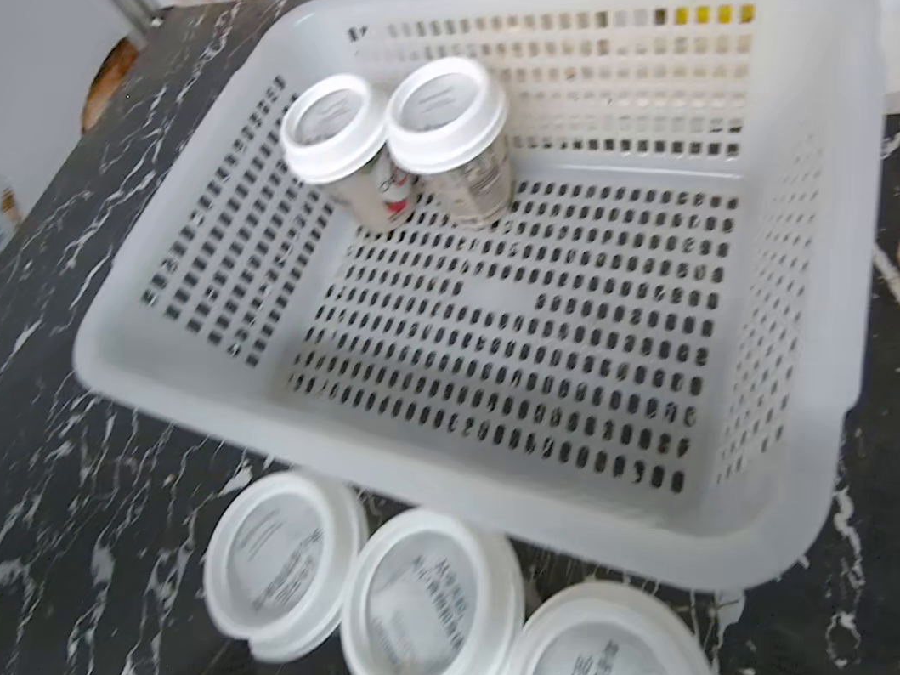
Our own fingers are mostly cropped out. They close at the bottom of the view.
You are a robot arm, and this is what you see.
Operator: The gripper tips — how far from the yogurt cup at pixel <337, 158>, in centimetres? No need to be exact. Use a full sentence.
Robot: Distance from the claw tips to the yogurt cup at pixel <337, 158> is estimated at 30 cm.
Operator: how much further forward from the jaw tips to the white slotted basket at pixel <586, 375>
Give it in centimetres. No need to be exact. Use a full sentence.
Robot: Only counting the approach direction, the white slotted basket at pixel <586, 375> is forward of the fingertip plane by 21 cm.
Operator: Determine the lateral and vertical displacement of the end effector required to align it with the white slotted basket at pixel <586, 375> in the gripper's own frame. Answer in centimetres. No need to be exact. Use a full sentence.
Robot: In the tool frame, pointing the fingers straight at the white slotted basket at pixel <586, 375> calls for a shift of 4 cm right and 7 cm down.
